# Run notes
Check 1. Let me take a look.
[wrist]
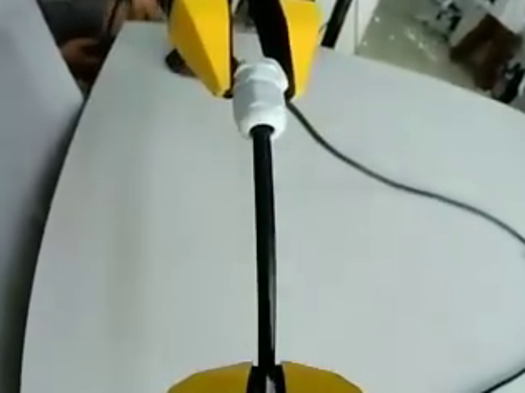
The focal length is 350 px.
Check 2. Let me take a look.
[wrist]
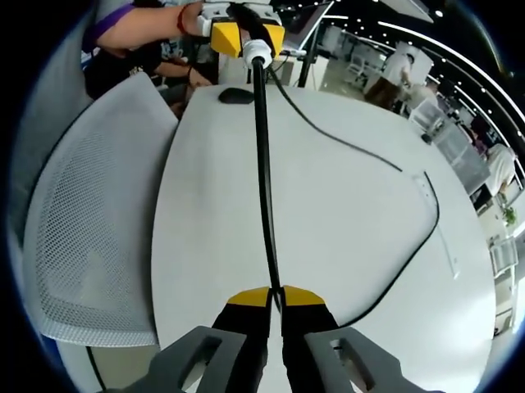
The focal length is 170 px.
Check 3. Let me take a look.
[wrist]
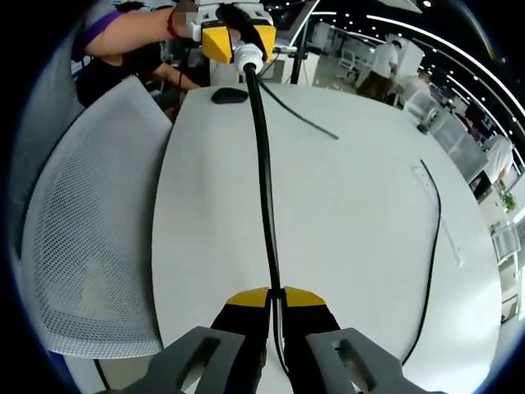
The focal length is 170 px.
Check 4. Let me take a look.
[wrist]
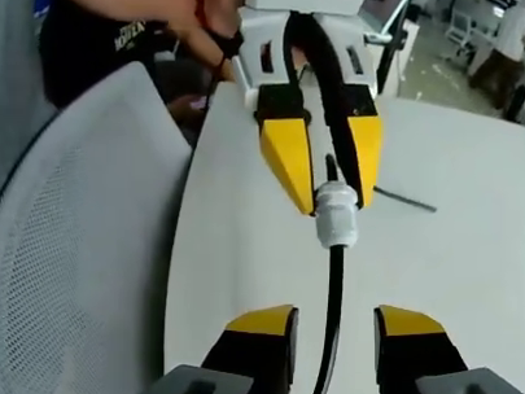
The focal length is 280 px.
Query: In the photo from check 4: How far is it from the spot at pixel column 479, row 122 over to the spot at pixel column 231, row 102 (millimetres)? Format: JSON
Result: {"answer_mm": 646}
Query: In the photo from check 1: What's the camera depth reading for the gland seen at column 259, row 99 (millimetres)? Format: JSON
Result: {"answer_mm": 116}
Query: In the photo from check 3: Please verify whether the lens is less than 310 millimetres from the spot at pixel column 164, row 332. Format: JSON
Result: {"answer": true}
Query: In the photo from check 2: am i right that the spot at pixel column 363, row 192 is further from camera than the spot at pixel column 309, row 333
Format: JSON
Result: {"answer": true}
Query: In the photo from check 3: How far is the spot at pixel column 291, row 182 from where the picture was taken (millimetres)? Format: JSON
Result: {"answer_mm": 265}
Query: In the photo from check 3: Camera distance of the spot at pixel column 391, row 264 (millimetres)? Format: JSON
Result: {"answer_mm": 204}
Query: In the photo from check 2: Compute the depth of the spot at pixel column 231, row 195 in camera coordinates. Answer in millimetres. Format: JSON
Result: {"answer_mm": 246}
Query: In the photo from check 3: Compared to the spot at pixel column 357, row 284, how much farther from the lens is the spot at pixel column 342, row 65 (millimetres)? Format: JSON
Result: {"answer_mm": 2917}
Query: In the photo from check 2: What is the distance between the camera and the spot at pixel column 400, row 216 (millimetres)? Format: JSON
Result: {"answer_mm": 272}
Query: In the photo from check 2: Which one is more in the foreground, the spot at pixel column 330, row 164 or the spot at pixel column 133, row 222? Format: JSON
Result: {"answer": "spot at pixel column 133, row 222"}
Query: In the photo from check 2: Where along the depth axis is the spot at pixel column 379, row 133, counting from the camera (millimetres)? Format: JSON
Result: {"answer_mm": 445}
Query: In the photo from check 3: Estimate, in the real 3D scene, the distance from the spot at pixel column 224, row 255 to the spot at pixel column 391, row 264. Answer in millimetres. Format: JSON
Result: {"answer_mm": 238}
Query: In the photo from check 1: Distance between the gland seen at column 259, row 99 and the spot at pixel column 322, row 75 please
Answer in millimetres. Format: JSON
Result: {"answer_mm": 465}
